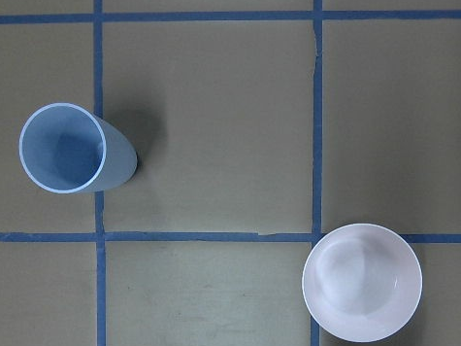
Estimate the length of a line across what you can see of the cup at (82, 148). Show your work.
Actual span ≈ 10.3 cm
Edges: (19, 148), (132, 148)
Apparent span = 132 - 19 = 113 px
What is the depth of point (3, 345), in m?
0.51
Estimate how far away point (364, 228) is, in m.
0.47
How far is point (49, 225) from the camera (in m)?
0.51
